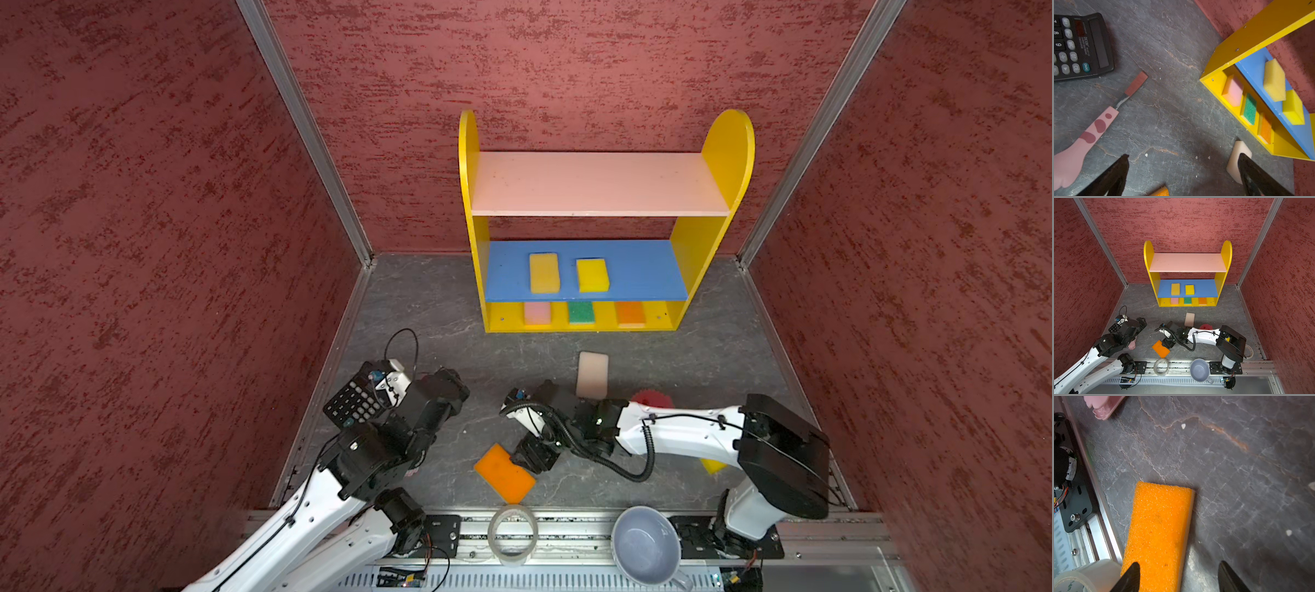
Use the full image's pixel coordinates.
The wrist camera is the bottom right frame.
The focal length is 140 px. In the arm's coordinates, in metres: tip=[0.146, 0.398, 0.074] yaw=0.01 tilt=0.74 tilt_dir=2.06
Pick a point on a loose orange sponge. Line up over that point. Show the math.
Loose orange sponge: at (1159, 539)
Going straight down, the gripper lands at: (1196, 551)
Offset right in the picture ~ -0.035 m
Offset up in the picture ~ 0.013 m
Picture right, in the arm's axes = (cos(yaw), sin(yaw)) = (cos(0.01), sin(0.01)) = (1.000, 0.010)
Picture up, in the arm's axes = (-sin(yaw), cos(yaw)) = (-0.010, 1.000)
Move = offset right * picture right + offset up * picture up = -0.035 * (1.000, 0.010) + 0.013 * (-0.010, 1.000) = (-0.035, 0.013) m
New position = tip + move = (0.146, 0.398) + (-0.035, 0.013) = (0.111, 0.411) m
Distance to move = sqrt((-0.035)**2 + 0.013**2) = 0.037 m
Lined up already (within 0.02 m)? 0.037 >= 0.02, so no
